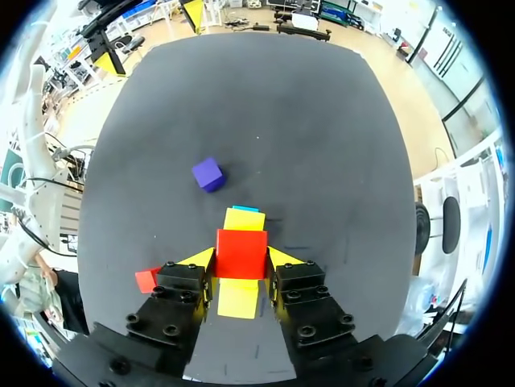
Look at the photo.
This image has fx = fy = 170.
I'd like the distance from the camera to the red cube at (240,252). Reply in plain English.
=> Along the camera's viewing axis, the red cube at (240,252) is 99 millimeters out.
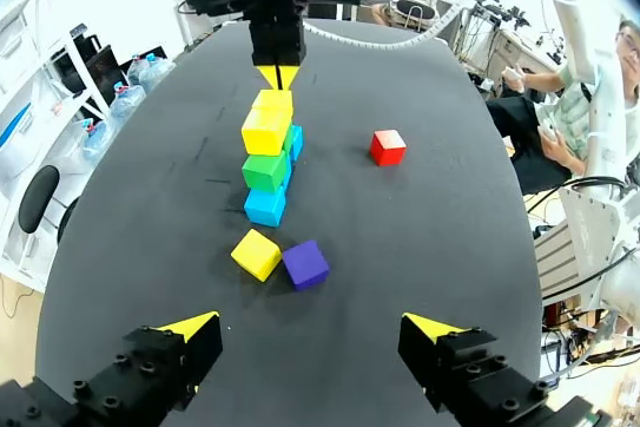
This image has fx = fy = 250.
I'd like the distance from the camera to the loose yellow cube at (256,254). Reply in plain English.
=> Along the camera's viewing axis, the loose yellow cube at (256,254) is 204 millimeters out.
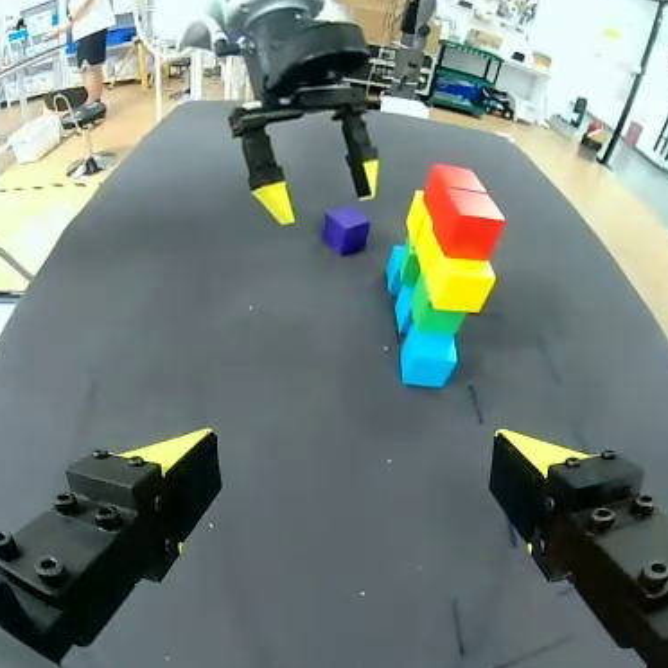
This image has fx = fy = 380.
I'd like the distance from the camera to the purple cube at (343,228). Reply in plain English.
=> Along the camera's viewing axis, the purple cube at (343,228) is 323 millimeters out.
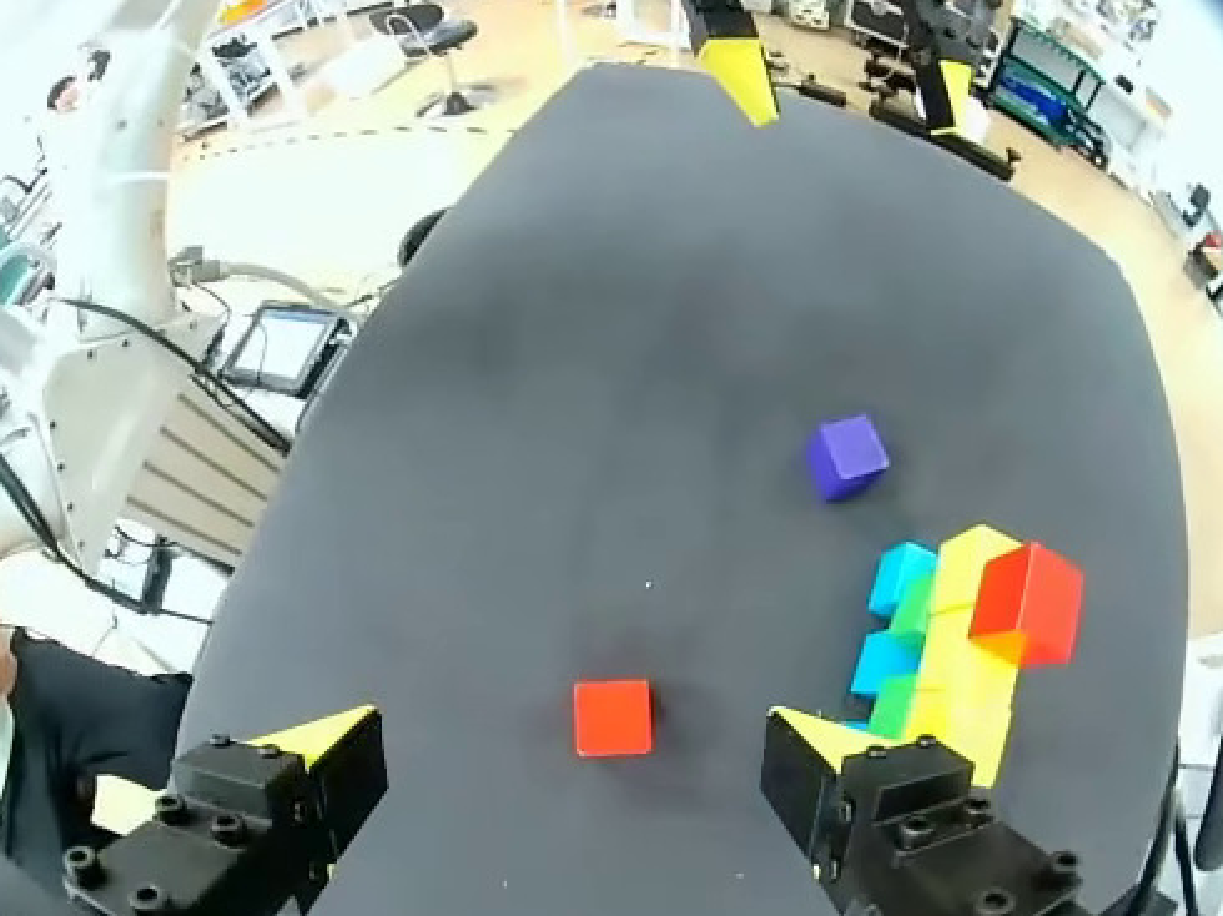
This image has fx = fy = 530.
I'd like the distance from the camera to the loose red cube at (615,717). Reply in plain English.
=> Along the camera's viewing axis, the loose red cube at (615,717) is 200 millimeters out.
